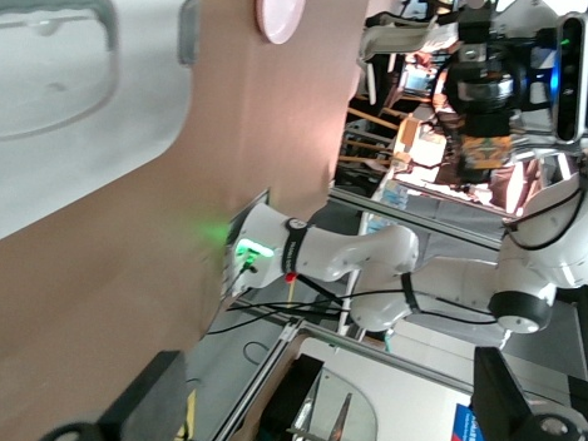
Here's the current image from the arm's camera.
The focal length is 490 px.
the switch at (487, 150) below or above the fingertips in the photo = above
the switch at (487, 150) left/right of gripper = right
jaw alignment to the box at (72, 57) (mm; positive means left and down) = (+200, -129)
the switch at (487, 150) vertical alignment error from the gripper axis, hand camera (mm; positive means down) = -56
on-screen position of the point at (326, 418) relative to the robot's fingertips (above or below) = below
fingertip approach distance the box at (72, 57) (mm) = 194
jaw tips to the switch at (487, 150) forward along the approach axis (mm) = 336
